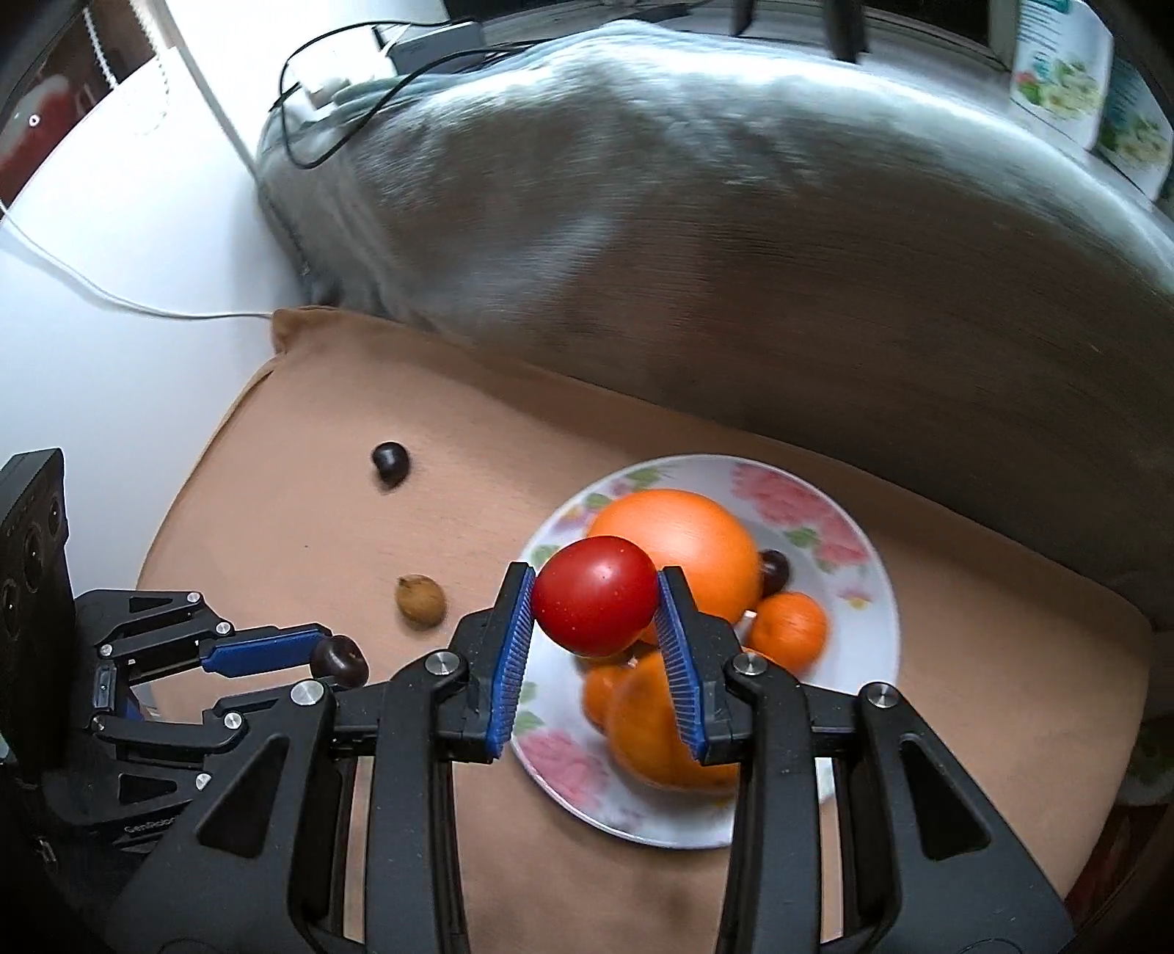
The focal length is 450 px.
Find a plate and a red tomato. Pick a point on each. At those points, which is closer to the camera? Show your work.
Plate: pixel (866, 588), depth ≈ 16.8 cm
Red tomato: pixel (594, 604), depth ≈ 10.4 cm
Depths: 10.4 < 16.8
Closer: red tomato
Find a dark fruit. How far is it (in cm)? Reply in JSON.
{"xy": [774, 571], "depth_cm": 18.6}
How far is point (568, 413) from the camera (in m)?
0.279
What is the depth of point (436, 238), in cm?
21.7
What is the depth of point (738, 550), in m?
0.163
